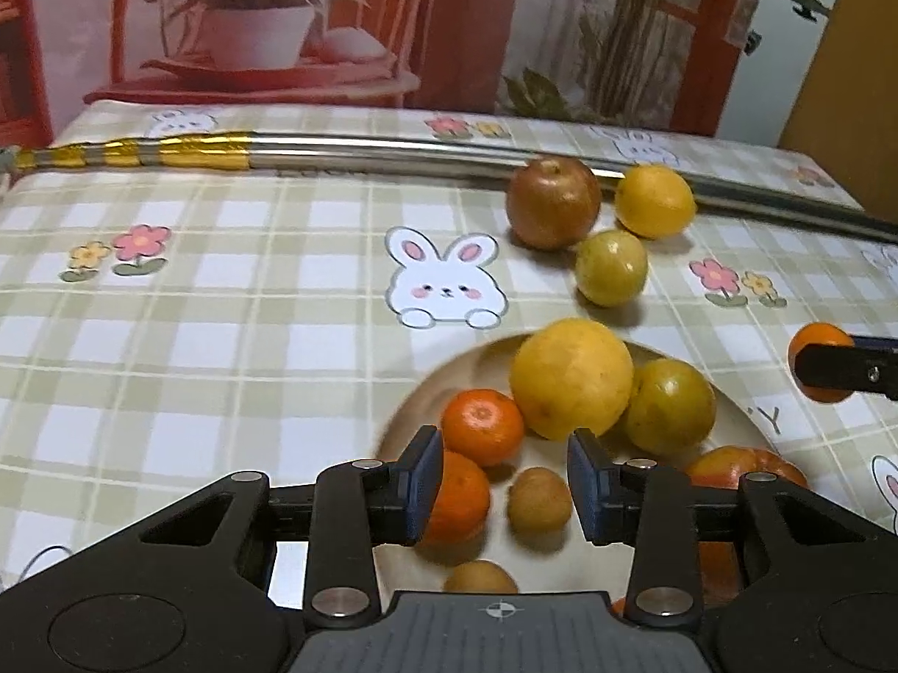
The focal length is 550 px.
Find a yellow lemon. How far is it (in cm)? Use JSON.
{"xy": [653, 198], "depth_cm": 38.4}
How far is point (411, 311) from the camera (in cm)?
31.2
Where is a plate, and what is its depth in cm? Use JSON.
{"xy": [559, 563], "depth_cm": 21.2}
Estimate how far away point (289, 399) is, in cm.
25.1
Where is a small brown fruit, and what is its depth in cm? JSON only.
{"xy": [551, 202], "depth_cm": 34.2}
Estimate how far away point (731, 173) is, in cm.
55.6
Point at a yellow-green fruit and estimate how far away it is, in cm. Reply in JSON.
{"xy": [613, 258], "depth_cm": 32.0}
